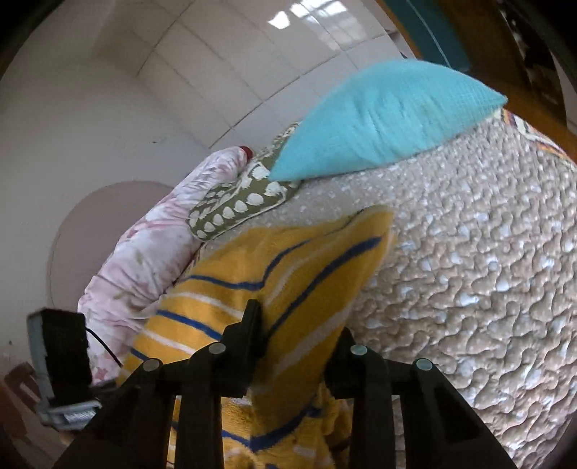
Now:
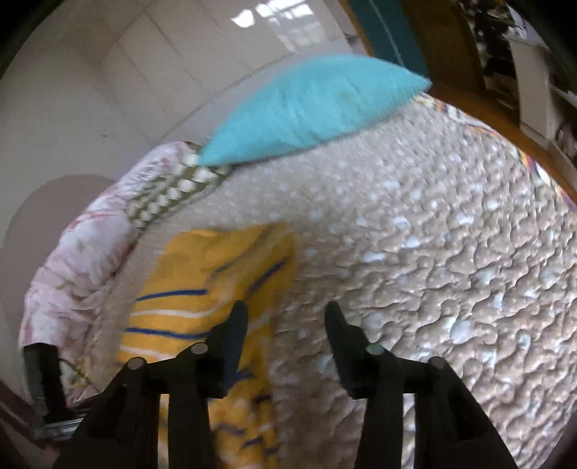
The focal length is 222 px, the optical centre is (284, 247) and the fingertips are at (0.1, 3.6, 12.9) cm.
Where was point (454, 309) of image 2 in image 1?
[532, 358]
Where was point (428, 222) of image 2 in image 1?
[517, 264]
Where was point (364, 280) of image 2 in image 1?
[460, 325]
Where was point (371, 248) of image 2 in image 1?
[466, 290]
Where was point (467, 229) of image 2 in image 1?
[548, 273]
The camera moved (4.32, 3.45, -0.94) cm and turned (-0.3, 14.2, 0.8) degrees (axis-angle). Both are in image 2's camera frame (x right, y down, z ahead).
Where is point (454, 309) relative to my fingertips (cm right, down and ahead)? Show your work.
Match in image 1: (532, 358)
Lens distortion: too large to triangulate
Estimated depth ≈ 11.5 cm
Right of the camera ≈ 11.7 cm
Down from the camera ≈ 4.3 cm
Offset = (right, down, depth) - fingertips = (11.7, 4.3, 11.5) - (0.1, 3.6, 12.9) = (11.6, 0.7, -1.4) cm
Would closing now pinch that exact spot? no
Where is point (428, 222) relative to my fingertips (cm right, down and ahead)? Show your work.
Match in image 1: (517, 264)
Lens distortion: too large to triangulate
Estimated depth ≈ 16.8 cm
Right of the camera ≈ 12.9 cm
Down from the camera ≈ -2.3 cm
Offset = (right, down, depth) - fingertips = (12.9, -2.3, 16.8) - (0.1, 3.6, 12.9) = (12.8, -5.9, 3.9) cm
Would closing now pinch that exact spot? no
